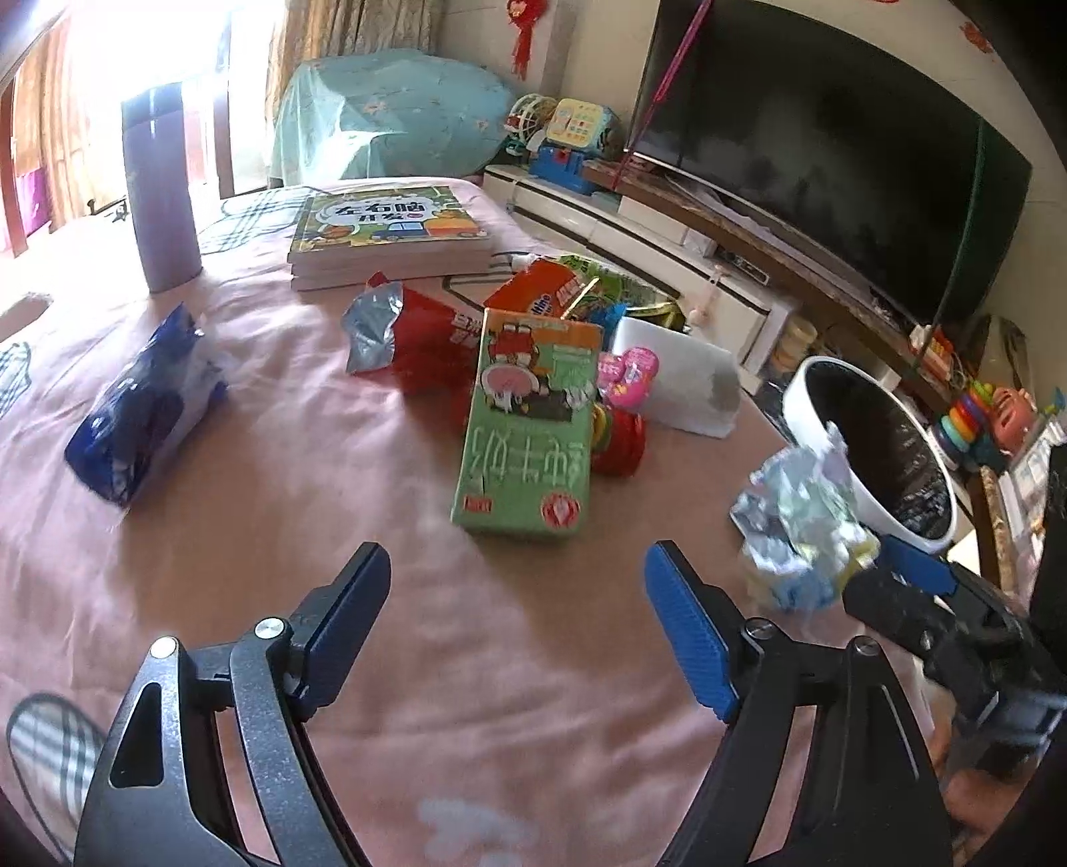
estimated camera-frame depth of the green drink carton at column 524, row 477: 14.1 cm
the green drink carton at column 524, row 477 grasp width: 4.4 cm
